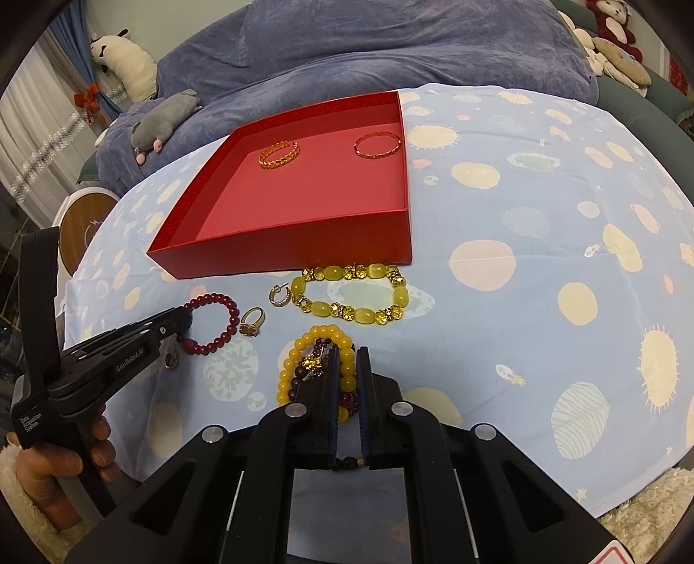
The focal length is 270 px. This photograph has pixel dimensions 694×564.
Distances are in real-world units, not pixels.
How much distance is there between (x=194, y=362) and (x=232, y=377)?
4.6cm

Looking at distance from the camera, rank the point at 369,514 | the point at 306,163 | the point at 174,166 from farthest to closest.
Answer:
the point at 174,166, the point at 306,163, the point at 369,514

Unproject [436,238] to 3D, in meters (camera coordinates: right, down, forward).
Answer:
(0.066, -0.040, 0.192)

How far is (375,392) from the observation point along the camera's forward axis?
0.272 feet

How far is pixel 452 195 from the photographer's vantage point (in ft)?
0.692

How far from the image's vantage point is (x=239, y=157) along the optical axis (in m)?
0.339

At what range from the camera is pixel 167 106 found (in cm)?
82.4

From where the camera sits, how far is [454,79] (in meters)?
0.609

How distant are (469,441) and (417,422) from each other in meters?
0.017

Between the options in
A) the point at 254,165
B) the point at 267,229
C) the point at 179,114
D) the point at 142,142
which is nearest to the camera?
the point at 267,229

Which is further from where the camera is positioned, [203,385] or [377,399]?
[203,385]

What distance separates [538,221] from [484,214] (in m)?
0.050

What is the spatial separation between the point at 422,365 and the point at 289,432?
0.103 m

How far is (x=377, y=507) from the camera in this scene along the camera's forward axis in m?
0.112

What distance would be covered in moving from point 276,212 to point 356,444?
217 mm

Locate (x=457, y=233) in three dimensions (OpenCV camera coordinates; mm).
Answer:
(83, -45, 190)

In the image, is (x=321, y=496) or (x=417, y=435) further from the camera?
(x=321, y=496)

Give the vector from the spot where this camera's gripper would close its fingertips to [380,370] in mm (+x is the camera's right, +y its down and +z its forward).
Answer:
(18, 10, 25)

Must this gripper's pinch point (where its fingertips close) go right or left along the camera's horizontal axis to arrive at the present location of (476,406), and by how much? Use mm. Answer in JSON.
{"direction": "right", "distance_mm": 70}

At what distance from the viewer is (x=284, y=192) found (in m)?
0.270

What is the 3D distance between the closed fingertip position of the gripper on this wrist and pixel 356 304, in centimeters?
5.9

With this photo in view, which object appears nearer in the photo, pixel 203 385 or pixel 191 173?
pixel 203 385

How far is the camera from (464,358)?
144 millimetres

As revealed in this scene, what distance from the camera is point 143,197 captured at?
17.57 inches

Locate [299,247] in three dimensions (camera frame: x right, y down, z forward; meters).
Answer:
(-0.033, -0.031, 0.183)

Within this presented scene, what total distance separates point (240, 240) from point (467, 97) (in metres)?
0.408

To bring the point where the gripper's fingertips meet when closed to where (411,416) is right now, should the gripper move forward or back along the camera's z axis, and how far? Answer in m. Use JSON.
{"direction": "back", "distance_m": 0.060}
